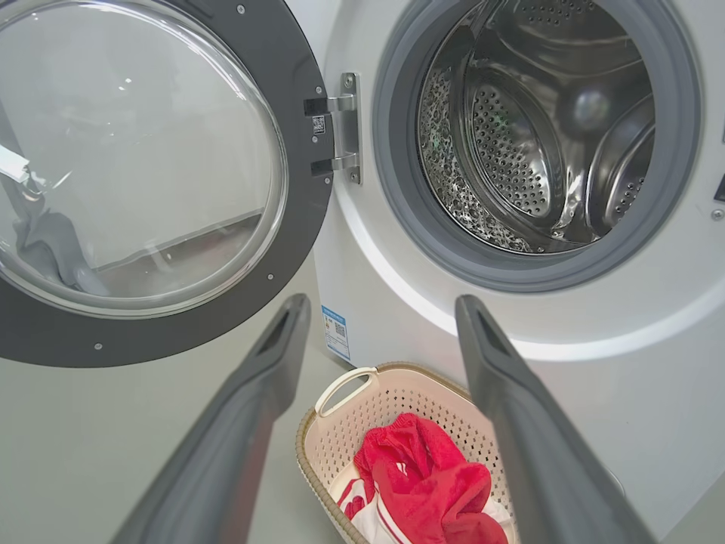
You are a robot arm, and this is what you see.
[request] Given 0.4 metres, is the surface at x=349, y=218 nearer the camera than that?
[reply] no
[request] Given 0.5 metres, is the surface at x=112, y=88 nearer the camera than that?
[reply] yes
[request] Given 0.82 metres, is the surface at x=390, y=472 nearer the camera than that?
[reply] yes
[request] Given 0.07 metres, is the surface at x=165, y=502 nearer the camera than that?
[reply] yes
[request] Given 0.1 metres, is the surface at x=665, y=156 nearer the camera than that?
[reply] no
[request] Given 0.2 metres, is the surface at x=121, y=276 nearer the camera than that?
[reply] no
